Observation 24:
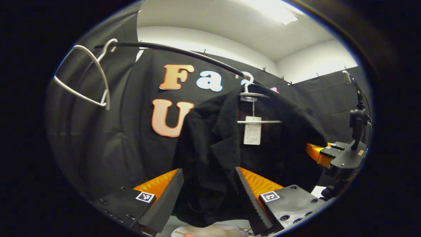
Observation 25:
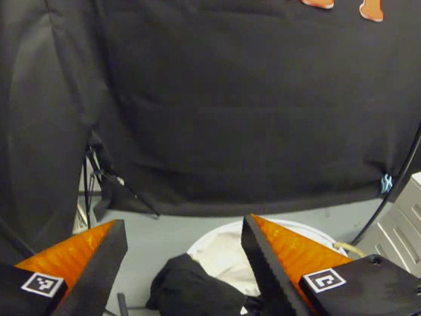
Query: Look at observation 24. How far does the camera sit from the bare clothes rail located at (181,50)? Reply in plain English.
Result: The camera is separated from the bare clothes rail located at (181,50) by 9.2 in.
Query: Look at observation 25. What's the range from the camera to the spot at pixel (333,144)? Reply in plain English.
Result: Relative to the camera, the spot at pixel (333,144) sits at a depth of 40.6 in.
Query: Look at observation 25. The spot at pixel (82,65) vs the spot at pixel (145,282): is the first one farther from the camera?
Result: No.
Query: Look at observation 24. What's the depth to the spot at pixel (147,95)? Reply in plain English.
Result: Measured from the camera, the spot at pixel (147,95) is 31.8 in away.
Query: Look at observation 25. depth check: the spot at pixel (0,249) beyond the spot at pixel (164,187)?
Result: No.
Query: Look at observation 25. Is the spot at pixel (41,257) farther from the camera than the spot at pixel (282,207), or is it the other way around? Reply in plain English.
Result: Looking at the spot at pixel (41,257) and the spot at pixel (282,207), the one further back is the spot at pixel (282,207).
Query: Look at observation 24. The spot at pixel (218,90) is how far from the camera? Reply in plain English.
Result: The spot at pixel (218,90) appears at a camera distance of 36.5 in.
